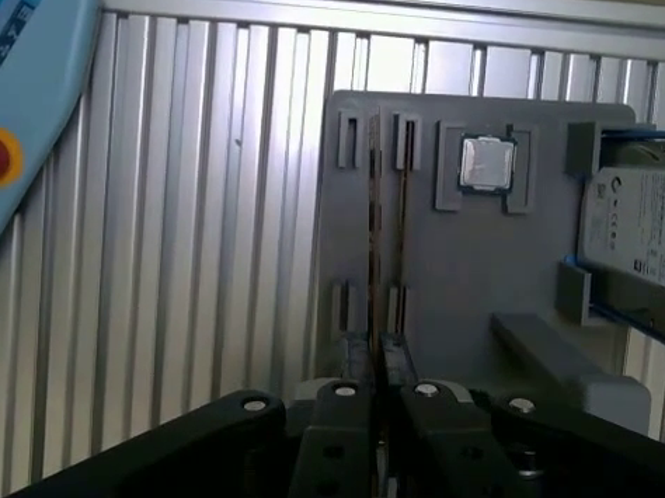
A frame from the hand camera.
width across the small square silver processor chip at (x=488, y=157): 3.3 centimetres
